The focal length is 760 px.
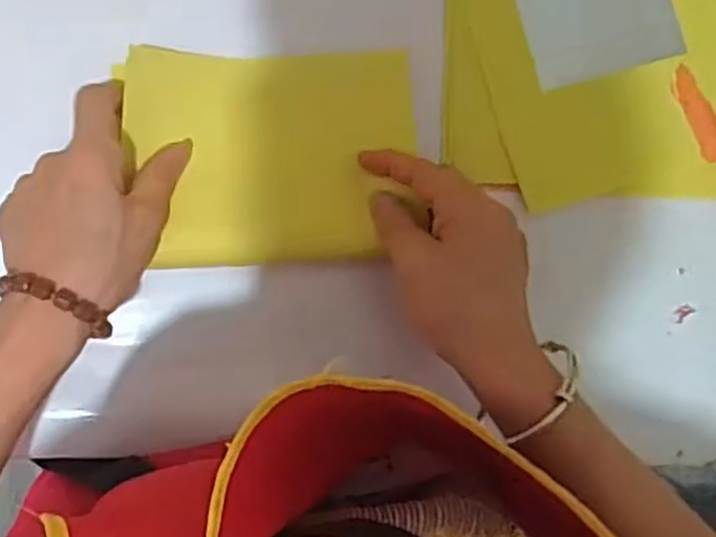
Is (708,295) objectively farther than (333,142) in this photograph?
Yes

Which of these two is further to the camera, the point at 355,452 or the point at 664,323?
the point at 664,323

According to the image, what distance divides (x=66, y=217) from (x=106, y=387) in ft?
0.36

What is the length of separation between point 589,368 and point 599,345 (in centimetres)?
1.4

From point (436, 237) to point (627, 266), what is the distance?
15.2cm

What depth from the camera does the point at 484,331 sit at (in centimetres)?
35.7

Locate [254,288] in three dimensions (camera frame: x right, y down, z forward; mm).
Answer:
(-57, 11, 411)

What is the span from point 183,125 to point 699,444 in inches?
13.24

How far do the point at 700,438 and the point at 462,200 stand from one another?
0.21 m

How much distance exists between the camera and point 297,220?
1.338ft

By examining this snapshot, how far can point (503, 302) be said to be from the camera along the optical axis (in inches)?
14.29

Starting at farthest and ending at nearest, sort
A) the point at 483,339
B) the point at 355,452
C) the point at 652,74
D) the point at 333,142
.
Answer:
the point at 652,74 → the point at 333,142 → the point at 483,339 → the point at 355,452

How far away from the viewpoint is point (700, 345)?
1.537 ft

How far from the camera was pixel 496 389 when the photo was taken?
1.157 ft

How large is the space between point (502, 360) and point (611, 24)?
0.726ft

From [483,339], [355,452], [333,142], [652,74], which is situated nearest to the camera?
[355,452]

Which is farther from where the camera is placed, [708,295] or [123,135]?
[708,295]

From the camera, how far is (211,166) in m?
0.39

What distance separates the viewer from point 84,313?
0.31 metres

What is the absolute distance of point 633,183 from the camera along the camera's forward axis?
0.46 meters

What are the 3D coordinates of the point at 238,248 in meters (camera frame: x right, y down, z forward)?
(-0.065, -0.011, 0.405)

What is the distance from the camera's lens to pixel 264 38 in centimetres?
41.3

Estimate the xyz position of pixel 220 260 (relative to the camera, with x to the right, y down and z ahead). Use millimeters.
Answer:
(-75, -4, 404)
